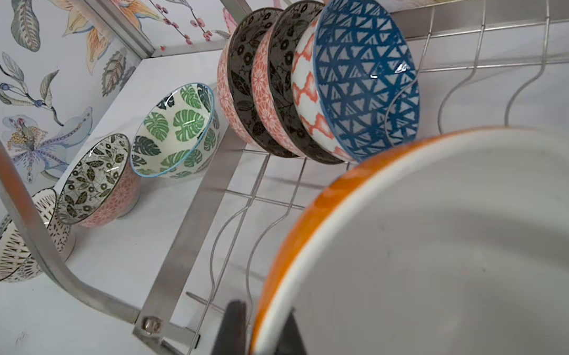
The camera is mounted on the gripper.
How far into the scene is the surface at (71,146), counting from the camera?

~25.4 inches

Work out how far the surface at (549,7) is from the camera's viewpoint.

~9.6 inches

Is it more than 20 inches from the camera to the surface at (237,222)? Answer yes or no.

no

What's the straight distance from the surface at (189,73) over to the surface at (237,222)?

~11.7 inches

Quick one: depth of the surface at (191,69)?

~21.8 inches

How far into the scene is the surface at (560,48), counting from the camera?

~10.7 inches

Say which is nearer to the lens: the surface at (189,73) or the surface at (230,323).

the surface at (230,323)

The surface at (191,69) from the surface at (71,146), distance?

~11.6 inches

